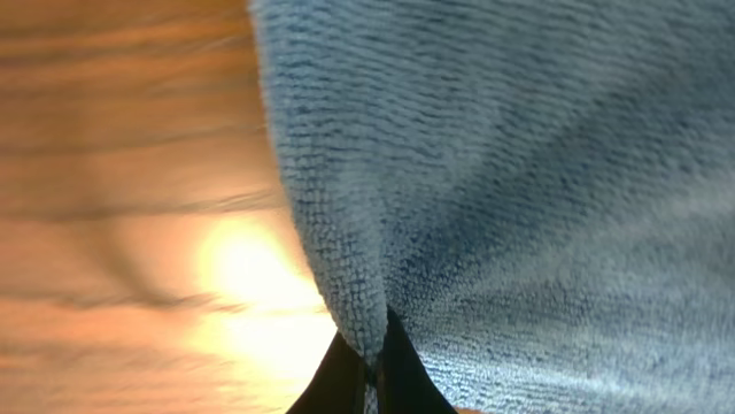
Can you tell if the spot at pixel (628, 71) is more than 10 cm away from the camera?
no
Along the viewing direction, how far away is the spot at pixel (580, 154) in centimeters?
8.0
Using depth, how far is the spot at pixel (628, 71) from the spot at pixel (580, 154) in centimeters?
1.8
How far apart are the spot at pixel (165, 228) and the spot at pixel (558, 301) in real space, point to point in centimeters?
9.7
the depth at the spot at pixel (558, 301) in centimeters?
9.0
